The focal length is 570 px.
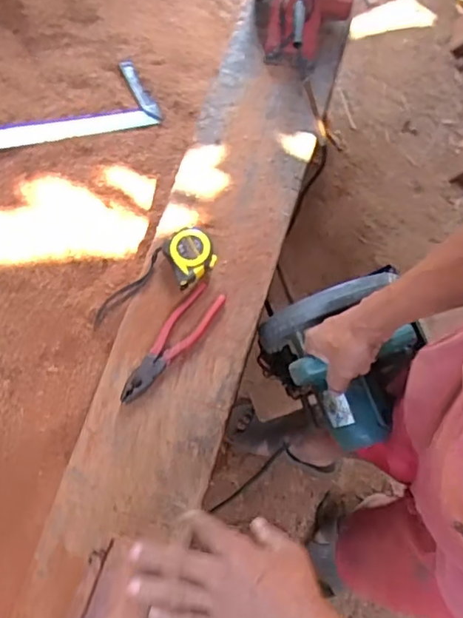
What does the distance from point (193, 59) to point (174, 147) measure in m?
0.23

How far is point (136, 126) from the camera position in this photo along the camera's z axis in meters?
0.94

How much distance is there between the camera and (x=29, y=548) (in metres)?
0.72

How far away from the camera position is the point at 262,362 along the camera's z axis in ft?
2.98

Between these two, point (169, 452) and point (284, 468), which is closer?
point (169, 452)

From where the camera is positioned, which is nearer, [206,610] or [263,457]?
[206,610]

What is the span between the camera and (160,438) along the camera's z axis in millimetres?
718

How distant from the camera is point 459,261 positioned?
536 mm

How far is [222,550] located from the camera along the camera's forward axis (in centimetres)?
53.9

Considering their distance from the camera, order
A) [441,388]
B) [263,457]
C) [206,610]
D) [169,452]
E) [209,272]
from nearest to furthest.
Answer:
[206,610] < [441,388] < [169,452] < [209,272] < [263,457]

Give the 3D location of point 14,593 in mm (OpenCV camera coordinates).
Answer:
(-288, 378, 706)

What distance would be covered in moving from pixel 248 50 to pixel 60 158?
0.33 m

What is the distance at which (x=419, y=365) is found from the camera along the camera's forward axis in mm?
677

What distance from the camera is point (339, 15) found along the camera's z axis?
0.91 meters

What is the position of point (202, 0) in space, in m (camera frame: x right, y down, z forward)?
(-0.074, -0.675, 1.301)

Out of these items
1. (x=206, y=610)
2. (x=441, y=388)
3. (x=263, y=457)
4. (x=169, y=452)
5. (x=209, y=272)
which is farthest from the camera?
(x=263, y=457)

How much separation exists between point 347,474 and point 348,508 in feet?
0.25

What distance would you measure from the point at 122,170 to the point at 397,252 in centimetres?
83.4

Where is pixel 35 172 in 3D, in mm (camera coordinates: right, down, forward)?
(-294, -199, 827)

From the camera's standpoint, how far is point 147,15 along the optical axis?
105.7 centimetres

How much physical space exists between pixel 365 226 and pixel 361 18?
57.8 cm

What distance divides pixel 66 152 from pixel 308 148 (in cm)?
36.3

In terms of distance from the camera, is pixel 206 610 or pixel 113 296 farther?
pixel 113 296
